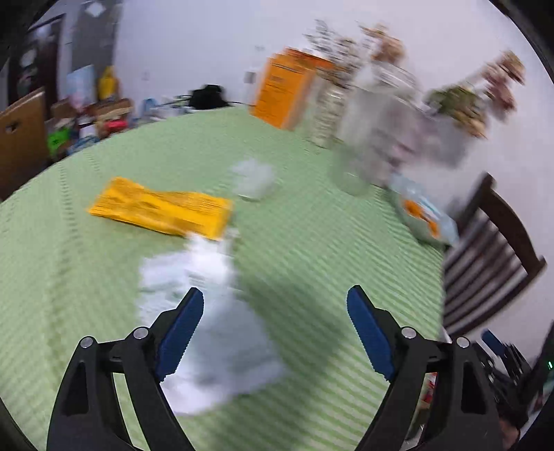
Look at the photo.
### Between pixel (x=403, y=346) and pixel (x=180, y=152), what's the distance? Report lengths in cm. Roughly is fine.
44 centimeters

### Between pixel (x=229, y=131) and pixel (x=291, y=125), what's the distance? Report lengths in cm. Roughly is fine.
20 centimeters

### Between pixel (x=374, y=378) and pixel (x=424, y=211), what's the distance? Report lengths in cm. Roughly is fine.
40 centimeters

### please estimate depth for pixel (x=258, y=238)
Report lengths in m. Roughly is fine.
0.28 meters

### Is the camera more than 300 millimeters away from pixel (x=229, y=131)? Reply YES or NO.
YES

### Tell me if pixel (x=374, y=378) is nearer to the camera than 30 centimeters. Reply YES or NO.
YES

